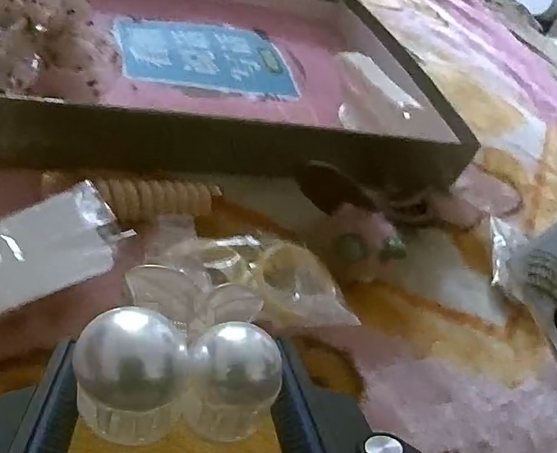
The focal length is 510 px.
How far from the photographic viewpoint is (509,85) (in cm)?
57.4

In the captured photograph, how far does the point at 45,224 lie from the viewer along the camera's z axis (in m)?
0.170

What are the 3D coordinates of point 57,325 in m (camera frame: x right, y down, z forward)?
(-0.078, 0.036, 0.166)

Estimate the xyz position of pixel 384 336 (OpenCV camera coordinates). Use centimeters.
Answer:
(4.9, 4.9, 22.2)

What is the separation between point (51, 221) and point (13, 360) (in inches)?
2.09

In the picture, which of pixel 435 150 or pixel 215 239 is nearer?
pixel 215 239

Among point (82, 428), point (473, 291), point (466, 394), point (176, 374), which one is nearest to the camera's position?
point (176, 374)

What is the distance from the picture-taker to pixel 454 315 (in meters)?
0.251

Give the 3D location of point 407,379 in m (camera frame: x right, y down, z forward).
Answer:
(0.058, 0.065, 0.210)

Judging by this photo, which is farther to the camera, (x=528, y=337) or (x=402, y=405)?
(x=528, y=337)

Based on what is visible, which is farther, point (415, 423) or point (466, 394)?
point (466, 394)

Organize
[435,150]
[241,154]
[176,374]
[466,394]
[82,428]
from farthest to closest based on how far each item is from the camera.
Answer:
[435,150] > [241,154] > [466,394] > [82,428] > [176,374]

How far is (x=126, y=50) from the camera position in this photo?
300 millimetres

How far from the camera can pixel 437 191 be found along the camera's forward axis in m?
0.335

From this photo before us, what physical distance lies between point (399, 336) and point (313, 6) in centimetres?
33.4

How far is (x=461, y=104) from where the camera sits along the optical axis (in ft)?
1.517

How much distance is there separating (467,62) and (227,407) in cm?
57.1

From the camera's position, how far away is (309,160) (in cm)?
27.0

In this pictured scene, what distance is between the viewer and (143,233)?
20.6cm

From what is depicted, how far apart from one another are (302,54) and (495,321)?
0.795 ft

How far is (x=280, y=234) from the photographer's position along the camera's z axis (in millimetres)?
243

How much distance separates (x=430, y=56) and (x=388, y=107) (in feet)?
0.856

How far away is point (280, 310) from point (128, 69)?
18.3cm
